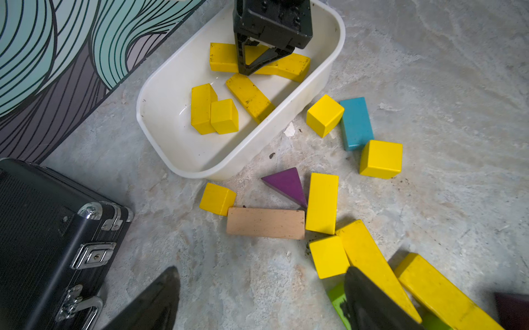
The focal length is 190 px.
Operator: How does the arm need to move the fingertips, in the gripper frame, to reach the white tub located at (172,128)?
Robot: 13.1 centimeters left, 1.4 centimeters up and 20.7 centimeters forward to get there.
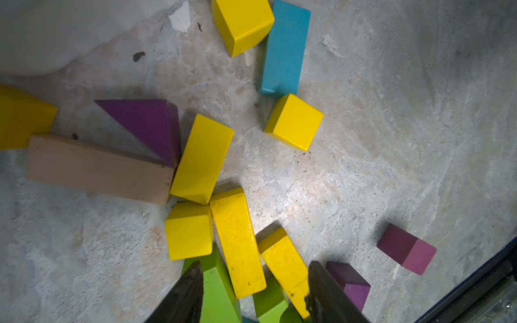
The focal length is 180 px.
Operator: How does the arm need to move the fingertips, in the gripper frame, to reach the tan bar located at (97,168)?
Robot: 11.0 centimeters left, 2.9 centimeters up and 5.0 centimeters forward to get there.
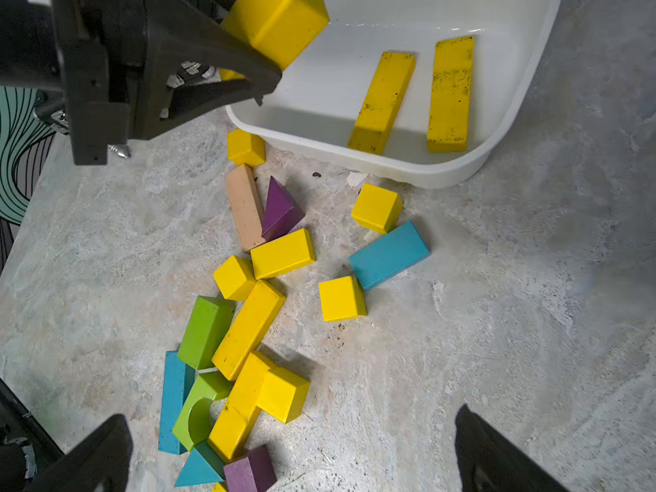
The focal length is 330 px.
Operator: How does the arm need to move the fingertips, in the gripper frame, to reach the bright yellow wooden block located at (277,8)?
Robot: 0.5 centimeters left, 11.3 centimeters up and 12.5 centimeters forward to get there.
